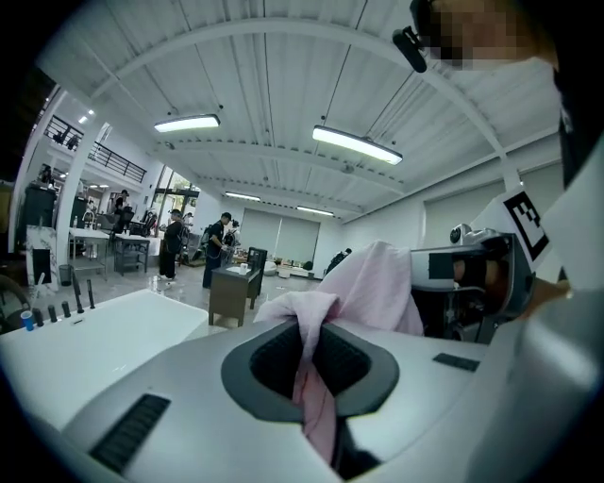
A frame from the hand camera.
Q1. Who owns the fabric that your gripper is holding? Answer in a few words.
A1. I can't tell from the photo.

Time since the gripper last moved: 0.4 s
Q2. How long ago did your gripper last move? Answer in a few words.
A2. 0.4 s ago

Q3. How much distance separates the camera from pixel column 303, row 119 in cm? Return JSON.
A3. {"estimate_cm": 160}

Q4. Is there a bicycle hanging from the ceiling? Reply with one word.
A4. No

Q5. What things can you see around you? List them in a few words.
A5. Pink cloth, bathtub, people, desks, ceiling lights, railing, black-and-white marker.

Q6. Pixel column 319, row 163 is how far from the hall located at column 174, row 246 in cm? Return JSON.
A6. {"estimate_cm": 337}

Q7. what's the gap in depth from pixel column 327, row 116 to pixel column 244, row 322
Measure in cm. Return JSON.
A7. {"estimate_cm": 38}

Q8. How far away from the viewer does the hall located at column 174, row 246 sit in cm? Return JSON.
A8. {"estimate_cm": 238}

